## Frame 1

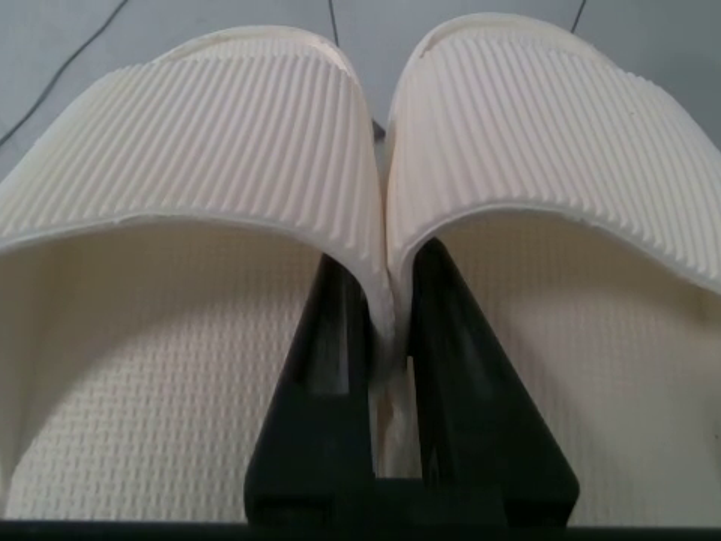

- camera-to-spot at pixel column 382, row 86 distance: 40.3 centimeters
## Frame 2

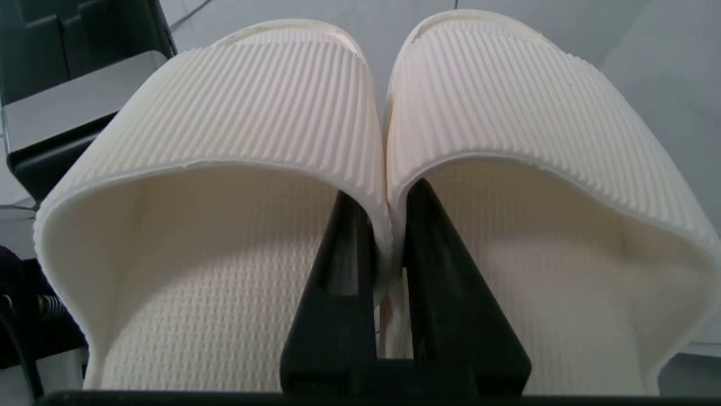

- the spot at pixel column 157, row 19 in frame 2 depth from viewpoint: 35.7 centimeters
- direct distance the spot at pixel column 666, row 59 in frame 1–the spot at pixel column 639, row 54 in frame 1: 1.7 centimeters
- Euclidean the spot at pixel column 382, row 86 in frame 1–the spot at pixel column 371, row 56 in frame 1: 2.6 centimeters
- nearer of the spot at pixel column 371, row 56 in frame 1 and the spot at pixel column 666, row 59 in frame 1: the spot at pixel column 666, row 59 in frame 1
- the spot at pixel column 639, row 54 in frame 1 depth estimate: 33.0 centimeters
